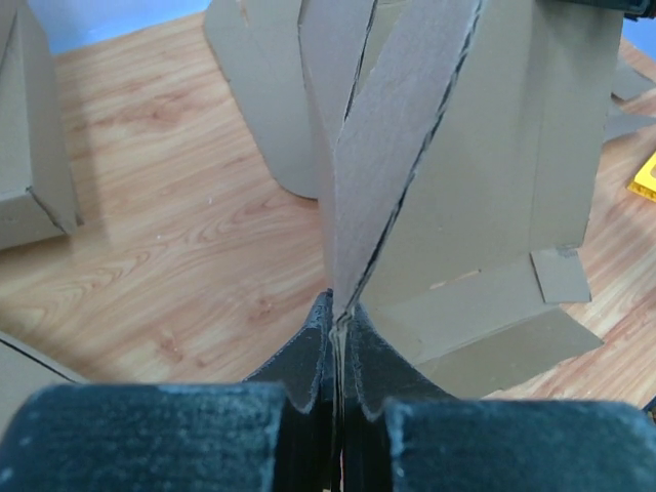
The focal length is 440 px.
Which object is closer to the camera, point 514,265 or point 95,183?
point 514,265

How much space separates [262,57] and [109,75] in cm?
19.1

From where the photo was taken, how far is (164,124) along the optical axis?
0.524m

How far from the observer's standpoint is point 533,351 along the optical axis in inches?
15.99

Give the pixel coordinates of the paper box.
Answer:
(454, 154)

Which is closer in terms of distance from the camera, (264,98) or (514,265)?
(514,265)

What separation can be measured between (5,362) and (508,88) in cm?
42.2

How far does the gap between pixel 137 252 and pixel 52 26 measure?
33.3 centimetres

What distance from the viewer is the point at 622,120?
572mm

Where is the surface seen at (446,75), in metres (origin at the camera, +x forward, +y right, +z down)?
(0.098, 0.026, -0.038)

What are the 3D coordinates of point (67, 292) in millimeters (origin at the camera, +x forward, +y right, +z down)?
(420, -244, 44)

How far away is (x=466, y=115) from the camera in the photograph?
327 millimetres

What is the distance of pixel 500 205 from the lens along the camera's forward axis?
1.283 ft

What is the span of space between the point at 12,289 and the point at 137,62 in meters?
0.317

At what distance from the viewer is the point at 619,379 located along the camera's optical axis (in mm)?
412

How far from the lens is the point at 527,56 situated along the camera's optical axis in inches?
12.39

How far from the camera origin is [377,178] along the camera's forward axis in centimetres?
11.2

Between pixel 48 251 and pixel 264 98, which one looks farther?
pixel 264 98
